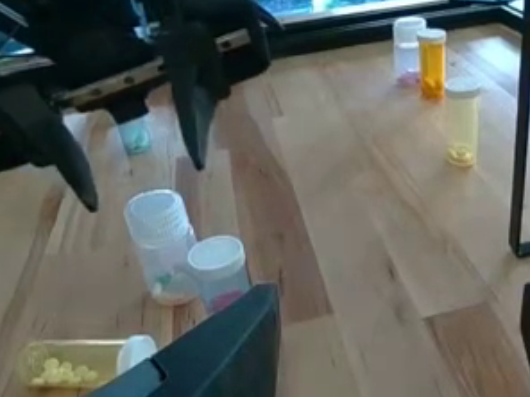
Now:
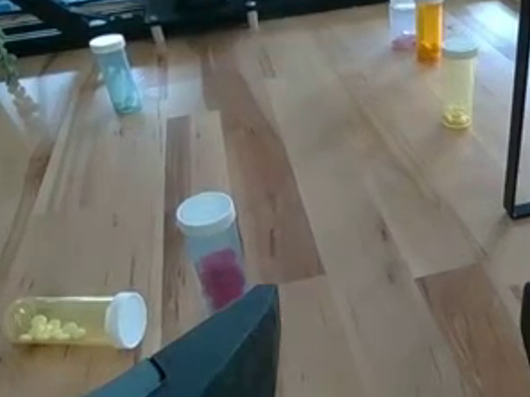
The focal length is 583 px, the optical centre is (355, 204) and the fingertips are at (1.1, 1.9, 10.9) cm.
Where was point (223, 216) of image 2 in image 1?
[233, 259]
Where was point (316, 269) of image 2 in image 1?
[323, 308]
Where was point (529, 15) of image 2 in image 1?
[529, 59]
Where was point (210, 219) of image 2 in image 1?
[220, 263]
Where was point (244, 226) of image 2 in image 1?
[253, 267]
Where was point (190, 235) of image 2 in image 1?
[200, 278]
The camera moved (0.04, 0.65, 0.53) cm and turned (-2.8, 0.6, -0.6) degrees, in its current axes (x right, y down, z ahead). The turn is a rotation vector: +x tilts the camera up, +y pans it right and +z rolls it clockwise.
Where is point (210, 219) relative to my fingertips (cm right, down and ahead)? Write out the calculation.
In image 1: (220, 263)
Lens distortion: small
Corrected for the turn = (220, 263) rotated by (2.8, -0.6, 0.6) degrees = (214, 233)
Shift in y = 233 − 219 = 14 px
Pixels from centre = 233 − 204 = 29 px
Depth = (focal length × move down − pixels from centre × move ahead) / shift = (583 × 0.65 − 29 × 0.53) / 14 = (378.95 − 15.37) / 14 = 363.58 / 14 = 26.0 cm
Right of the camera = (x − centre x) × depth / focal length = (210 − 355) × 26.0 / 583 = -6.5 cm
Down from the camera = (y − centre y) × depth / focal length = (219 − 204) × 26.0 / 583 = 0.7 cm
Offset = (right, down, depth) − fingertips = (-6.5, 0.7, 26.0) − (1.1, 1.9, 10.9) = (-7.6, -1.2, 15.1) cm
Between the fingers? no
